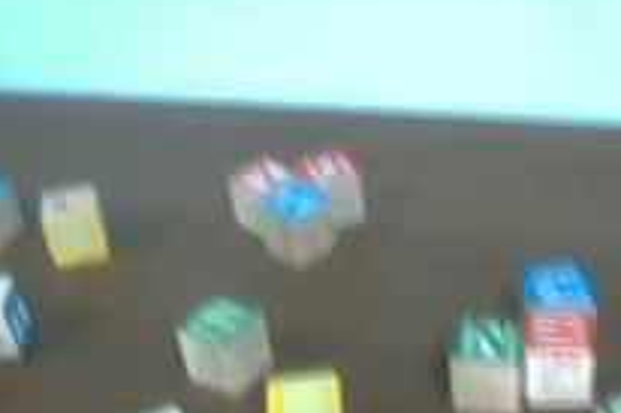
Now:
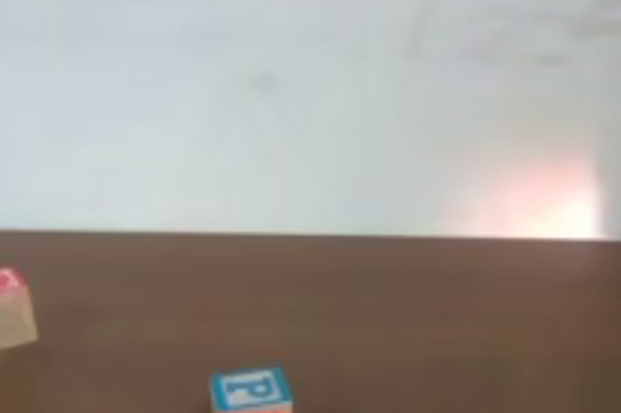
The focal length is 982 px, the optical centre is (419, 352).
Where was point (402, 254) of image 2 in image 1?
out of view
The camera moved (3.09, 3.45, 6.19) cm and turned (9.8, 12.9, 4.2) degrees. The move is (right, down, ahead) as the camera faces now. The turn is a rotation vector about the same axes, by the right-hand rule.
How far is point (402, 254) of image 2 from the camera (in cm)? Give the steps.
Same point in image 1: out of view, so can't triangulate
Depth by eye ~ 60.5 cm
